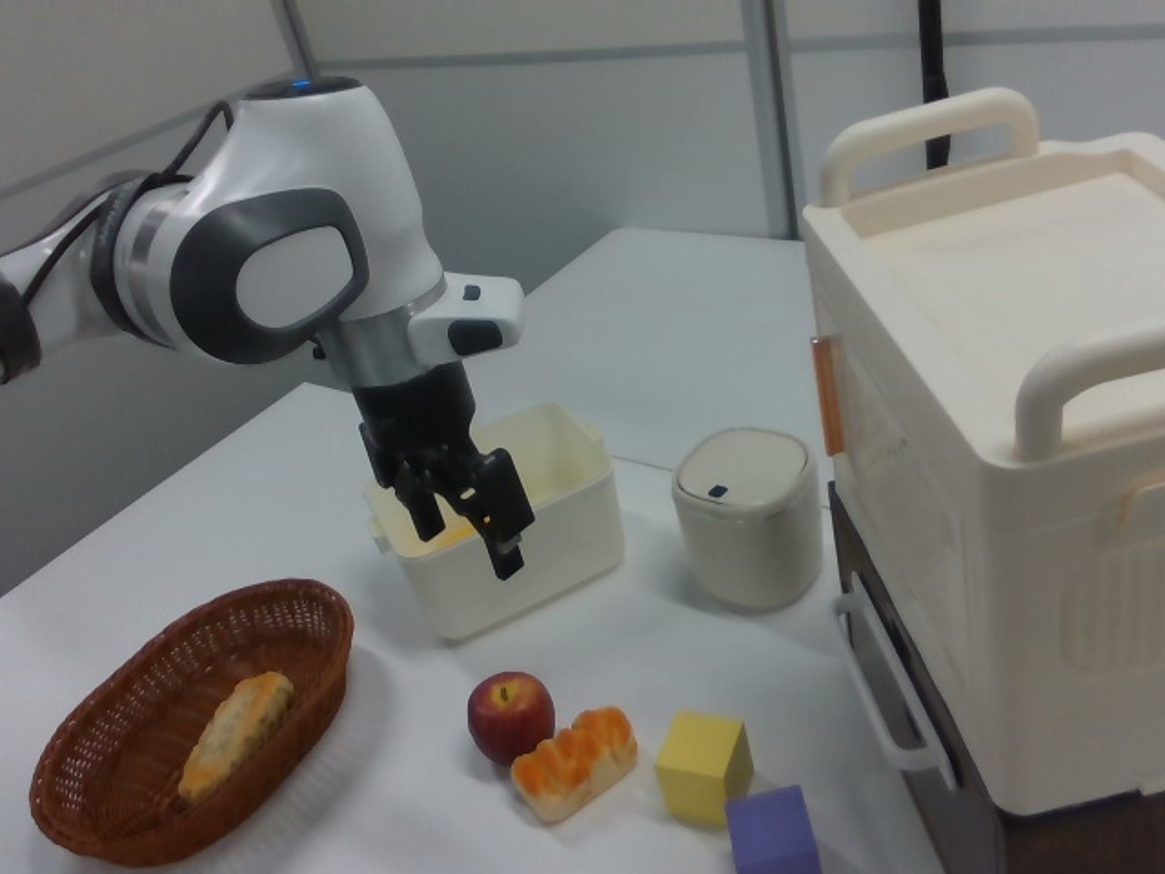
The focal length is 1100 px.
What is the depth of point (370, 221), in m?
0.637
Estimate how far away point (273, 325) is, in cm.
59.4
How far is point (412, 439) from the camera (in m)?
0.716
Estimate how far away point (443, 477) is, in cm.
74.6
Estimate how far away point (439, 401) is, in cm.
71.1
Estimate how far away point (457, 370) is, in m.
0.721
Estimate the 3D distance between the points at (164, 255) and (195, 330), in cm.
4.1
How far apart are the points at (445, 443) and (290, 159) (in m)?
0.209
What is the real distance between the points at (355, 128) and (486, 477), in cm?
22.9
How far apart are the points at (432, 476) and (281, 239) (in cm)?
21.5
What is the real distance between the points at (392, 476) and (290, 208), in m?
0.277
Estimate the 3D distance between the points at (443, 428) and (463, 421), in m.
0.017
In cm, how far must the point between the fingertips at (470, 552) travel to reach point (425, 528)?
4.5
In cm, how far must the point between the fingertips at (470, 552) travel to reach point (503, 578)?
5.1
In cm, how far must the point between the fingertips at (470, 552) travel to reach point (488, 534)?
7.2
